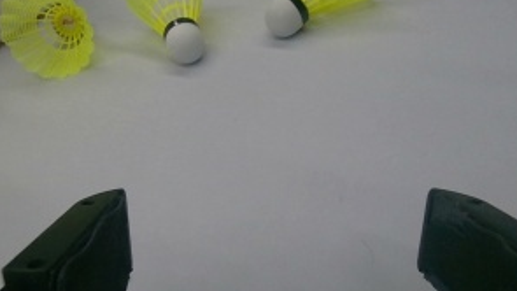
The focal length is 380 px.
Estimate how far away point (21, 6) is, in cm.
27.2
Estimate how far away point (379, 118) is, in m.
0.200
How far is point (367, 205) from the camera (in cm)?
16.6
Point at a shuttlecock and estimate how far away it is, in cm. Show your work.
Location: (44, 23)
Opposite edges: (17, 59), (74, 2)
Span in the image = sqrt((74 - 17)^2 + (59 - 2)^2) = 81 px
True span: about 6.1 cm
Distance = focal length * true span / span in the image = 380 * 6.1 / 81 = 28.6 cm
